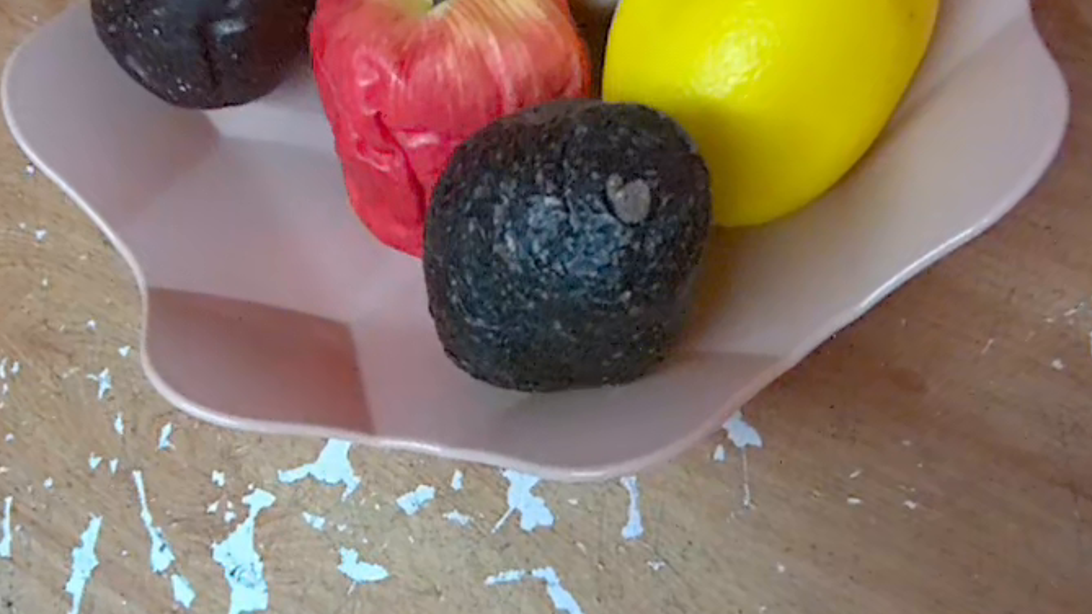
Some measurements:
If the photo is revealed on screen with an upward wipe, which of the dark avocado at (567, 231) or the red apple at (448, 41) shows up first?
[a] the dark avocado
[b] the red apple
[a] the dark avocado
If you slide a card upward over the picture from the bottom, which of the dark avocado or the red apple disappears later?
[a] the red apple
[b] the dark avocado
[a] the red apple
